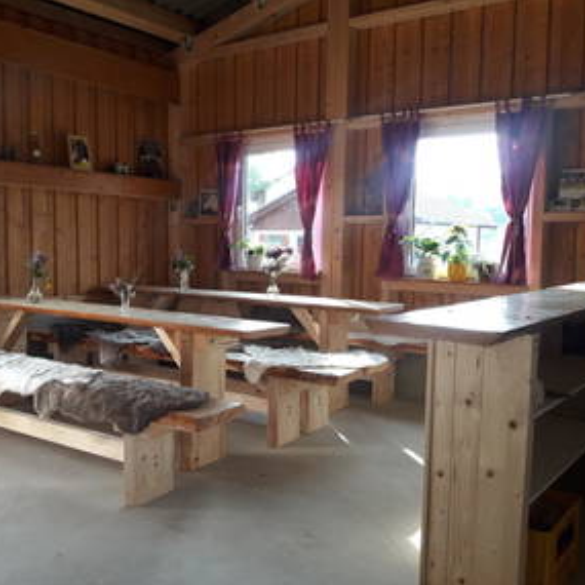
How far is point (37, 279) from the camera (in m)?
4.23
